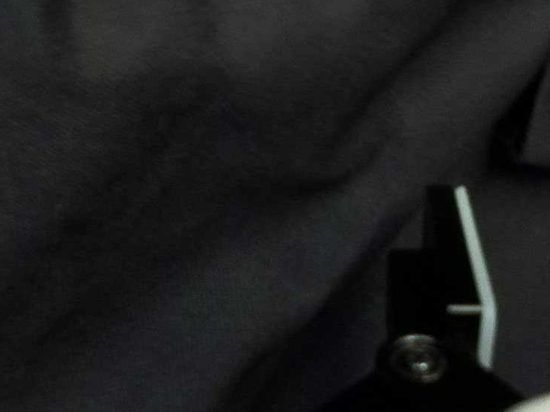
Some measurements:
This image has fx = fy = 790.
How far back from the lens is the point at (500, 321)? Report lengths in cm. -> 19.9
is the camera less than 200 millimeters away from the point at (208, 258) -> yes
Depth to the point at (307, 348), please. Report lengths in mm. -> 180
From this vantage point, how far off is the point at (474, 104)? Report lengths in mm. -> 157
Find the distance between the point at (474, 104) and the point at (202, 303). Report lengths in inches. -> 2.7
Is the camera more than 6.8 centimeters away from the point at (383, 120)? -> yes
